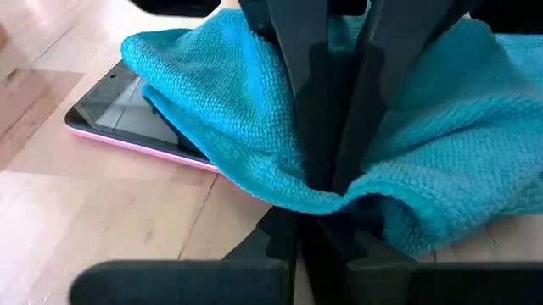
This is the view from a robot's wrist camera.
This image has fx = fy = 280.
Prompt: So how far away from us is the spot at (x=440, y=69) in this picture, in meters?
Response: 0.098

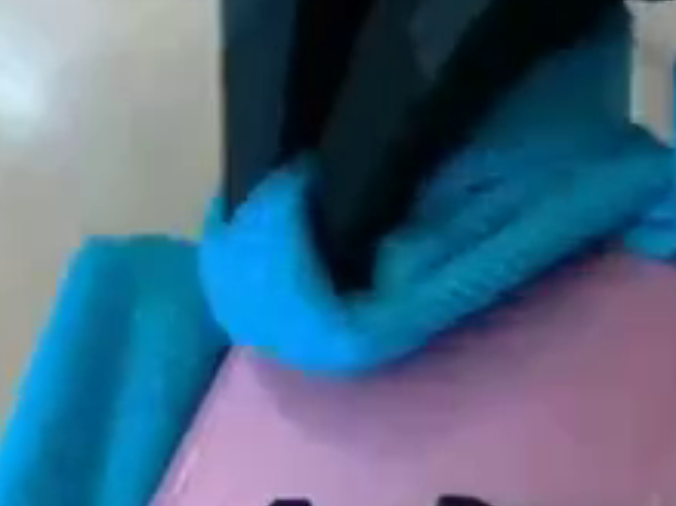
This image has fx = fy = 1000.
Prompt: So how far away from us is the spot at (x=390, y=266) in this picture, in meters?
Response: 0.134

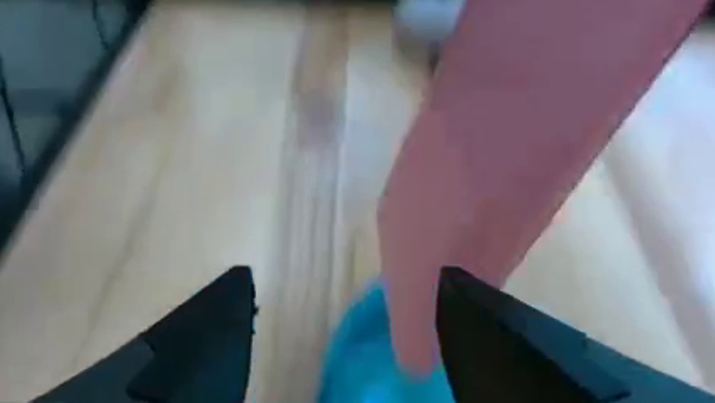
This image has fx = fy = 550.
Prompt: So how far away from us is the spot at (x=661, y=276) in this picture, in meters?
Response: 0.348

